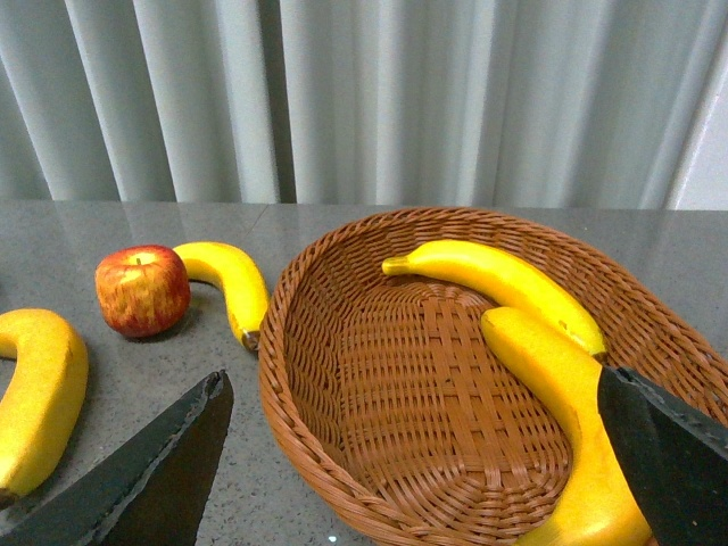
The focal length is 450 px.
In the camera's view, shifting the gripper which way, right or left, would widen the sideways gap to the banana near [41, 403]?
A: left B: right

B

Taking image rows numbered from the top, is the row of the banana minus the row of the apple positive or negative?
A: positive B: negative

A

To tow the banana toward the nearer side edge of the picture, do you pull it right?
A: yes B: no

B

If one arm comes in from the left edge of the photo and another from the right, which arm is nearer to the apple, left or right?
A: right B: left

B

